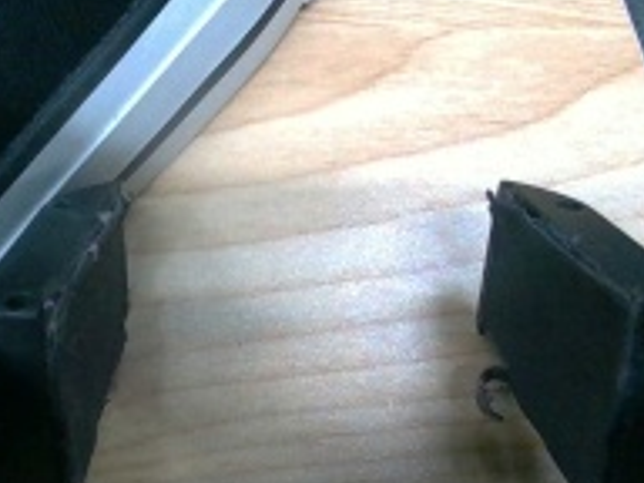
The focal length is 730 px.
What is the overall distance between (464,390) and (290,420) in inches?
1.01

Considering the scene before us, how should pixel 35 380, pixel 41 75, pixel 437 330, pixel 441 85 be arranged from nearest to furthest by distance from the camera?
pixel 35 380 → pixel 41 75 → pixel 437 330 → pixel 441 85

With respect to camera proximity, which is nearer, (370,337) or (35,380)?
(35,380)

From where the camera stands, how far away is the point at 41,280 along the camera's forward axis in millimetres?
68

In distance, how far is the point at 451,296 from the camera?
0.378 feet

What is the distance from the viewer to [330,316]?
11.2 centimetres

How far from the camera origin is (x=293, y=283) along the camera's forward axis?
11.4 centimetres

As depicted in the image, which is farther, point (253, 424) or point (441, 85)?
point (441, 85)

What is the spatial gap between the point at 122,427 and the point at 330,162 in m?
0.054

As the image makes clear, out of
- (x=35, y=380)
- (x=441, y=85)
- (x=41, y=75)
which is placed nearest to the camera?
(x=35, y=380)

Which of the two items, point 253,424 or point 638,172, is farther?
point 638,172

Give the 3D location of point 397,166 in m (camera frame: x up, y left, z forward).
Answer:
(0.013, -0.012, 0.125)

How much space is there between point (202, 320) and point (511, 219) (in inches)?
1.85

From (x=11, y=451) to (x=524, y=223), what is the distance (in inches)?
2.38

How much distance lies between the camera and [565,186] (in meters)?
0.127

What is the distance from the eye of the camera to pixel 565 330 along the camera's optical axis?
8.0 cm

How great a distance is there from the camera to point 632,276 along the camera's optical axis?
0.247ft

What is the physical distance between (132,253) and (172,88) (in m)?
0.027

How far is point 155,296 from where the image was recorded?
110 mm

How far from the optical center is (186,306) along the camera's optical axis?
4.33 inches

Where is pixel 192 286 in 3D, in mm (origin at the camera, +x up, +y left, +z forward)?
(-7, 20, 111)

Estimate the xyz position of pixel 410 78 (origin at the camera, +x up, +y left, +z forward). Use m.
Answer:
(0.030, -0.016, 0.134)

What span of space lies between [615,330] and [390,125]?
6.5 cm
